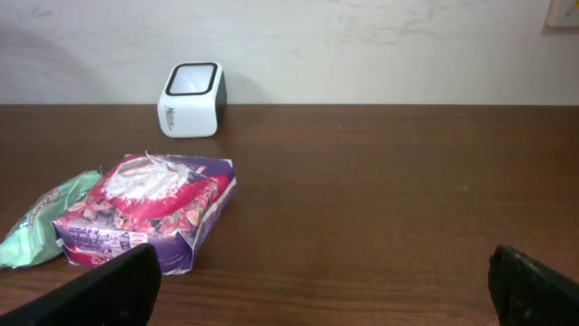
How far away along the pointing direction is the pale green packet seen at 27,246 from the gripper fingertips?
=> 14.6cm in the pointing direction.
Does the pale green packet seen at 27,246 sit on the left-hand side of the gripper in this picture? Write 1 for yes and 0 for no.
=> 1
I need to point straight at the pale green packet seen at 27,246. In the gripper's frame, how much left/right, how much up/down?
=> You'd move 25.5cm to the left and 12.8cm down.
